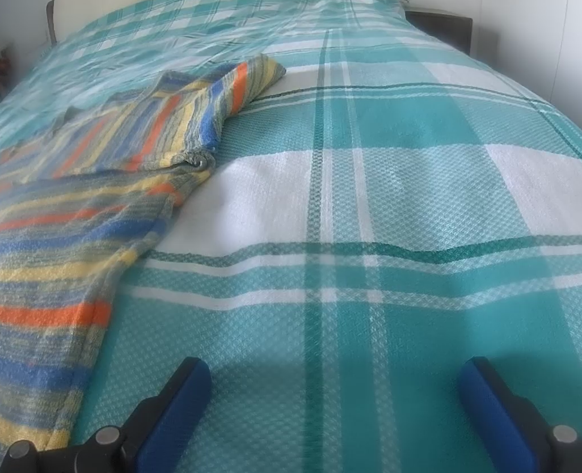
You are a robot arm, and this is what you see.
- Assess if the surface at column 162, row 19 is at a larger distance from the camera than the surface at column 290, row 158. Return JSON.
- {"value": true}
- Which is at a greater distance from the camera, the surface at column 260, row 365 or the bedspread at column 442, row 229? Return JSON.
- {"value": "bedspread at column 442, row 229"}
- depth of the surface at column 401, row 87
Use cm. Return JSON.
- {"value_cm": 25.0}
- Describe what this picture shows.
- A wrist or gripper camera looks across a bed with a teal and white plaid cover, with a multicolored striped cloth lying on the left and two dark blue and black gripper fingers at the bottom.
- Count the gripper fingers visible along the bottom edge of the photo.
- Two gripper fingers
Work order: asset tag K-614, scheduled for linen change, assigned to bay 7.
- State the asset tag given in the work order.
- The asset tag is K-614.
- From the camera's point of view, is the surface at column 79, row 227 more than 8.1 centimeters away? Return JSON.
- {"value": true}
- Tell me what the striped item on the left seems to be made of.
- It seems to be made of soft woven or knitted fabric.
